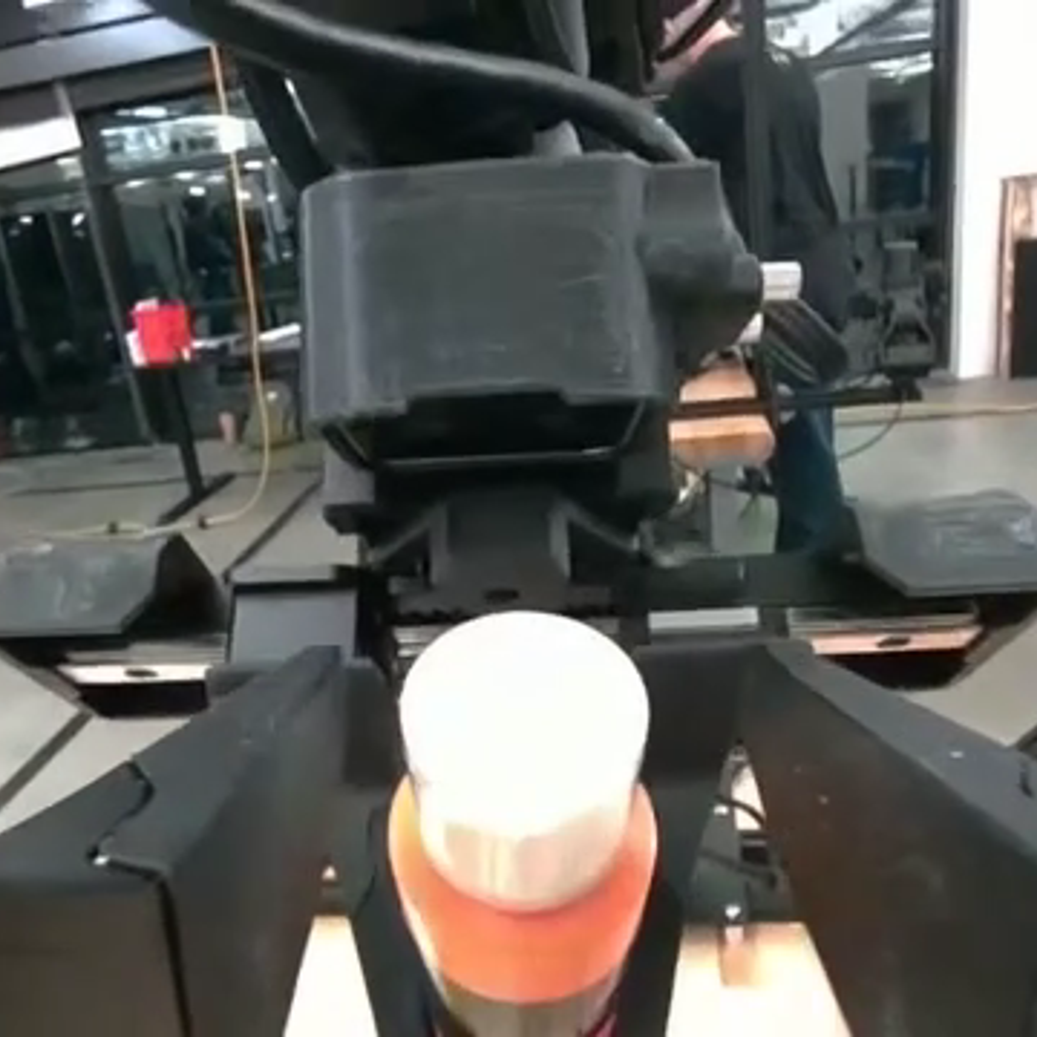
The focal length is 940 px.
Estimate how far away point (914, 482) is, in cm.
364.6
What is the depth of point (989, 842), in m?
0.064
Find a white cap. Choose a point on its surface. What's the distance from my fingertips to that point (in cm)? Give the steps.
Where the fingertips would meet: at (559, 691), depth ~ 11.0 cm
White cap: at (528, 718), depth ~ 9.7 cm
Ahead = object depth - fingertip depth = 9.7 - 11.0 = -1.3 cm
Right of the fingertips ~ -0.4 cm
Down from the fingertips ~ 0.1 cm
Total distance = sqrt(ahead**2 + right**2 + down**2) = sqrt((-1.3)**2 + (-0.4)**2 + 0.1**2) = 1.4 cm
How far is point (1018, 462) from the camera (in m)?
3.690
